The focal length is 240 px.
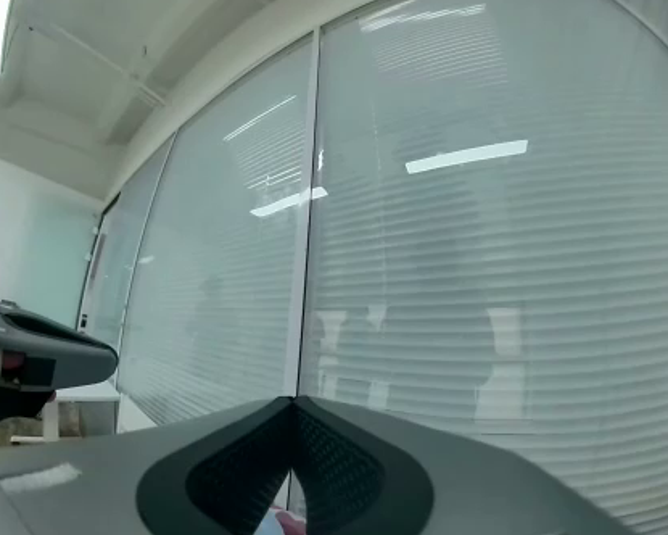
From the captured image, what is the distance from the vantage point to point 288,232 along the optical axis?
55.2 centimetres

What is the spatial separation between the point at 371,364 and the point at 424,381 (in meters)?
0.091

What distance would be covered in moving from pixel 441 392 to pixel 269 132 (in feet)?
2.651

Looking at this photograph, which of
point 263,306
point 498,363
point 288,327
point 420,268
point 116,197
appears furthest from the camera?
point 116,197

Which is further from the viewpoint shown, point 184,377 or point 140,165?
point 140,165

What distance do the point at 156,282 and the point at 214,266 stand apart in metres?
0.393

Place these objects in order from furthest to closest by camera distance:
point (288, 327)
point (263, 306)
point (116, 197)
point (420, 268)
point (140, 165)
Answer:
point (116, 197)
point (140, 165)
point (263, 306)
point (288, 327)
point (420, 268)

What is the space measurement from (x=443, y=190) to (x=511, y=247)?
15.0 centimetres

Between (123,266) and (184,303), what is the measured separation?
2.719ft

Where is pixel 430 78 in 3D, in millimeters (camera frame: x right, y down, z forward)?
(238, -446, 493)

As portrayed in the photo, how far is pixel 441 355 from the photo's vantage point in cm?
35.4

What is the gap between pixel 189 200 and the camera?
0.844 metres

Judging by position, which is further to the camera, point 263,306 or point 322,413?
point 263,306

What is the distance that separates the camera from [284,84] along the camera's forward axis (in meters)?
0.765

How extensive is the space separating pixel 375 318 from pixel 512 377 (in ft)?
0.766

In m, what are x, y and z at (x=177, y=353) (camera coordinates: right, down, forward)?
(-0.485, 0.269, 0.639)

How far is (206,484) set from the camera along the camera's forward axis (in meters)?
0.050

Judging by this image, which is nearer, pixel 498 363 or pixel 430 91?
pixel 498 363

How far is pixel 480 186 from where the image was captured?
1.285 feet

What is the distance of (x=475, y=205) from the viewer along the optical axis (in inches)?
15.28

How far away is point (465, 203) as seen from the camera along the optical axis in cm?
39.7

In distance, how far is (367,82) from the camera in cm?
57.8

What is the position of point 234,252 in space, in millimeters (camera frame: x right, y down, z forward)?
(-270, -44, 627)
